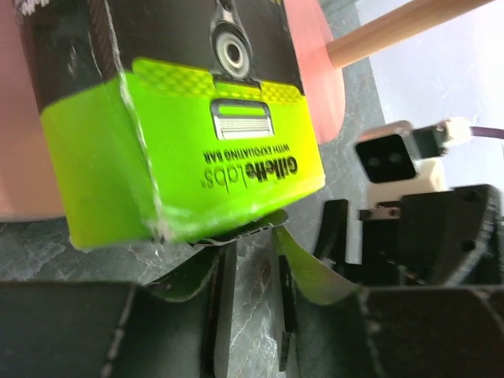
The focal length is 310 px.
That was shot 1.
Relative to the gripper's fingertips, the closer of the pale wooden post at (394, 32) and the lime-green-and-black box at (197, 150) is the lime-green-and-black box.
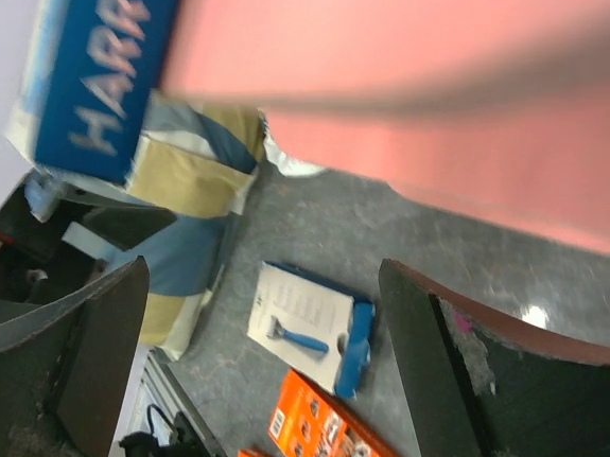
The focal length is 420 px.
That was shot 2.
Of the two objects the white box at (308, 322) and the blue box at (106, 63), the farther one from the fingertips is the white box.
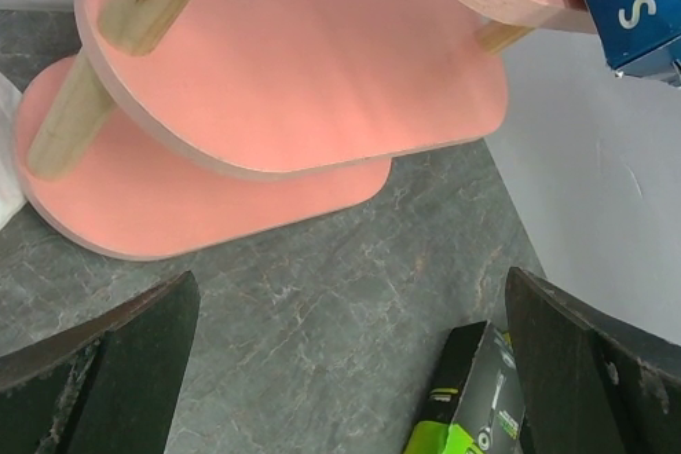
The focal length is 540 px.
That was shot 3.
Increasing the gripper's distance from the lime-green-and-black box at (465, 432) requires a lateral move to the left.
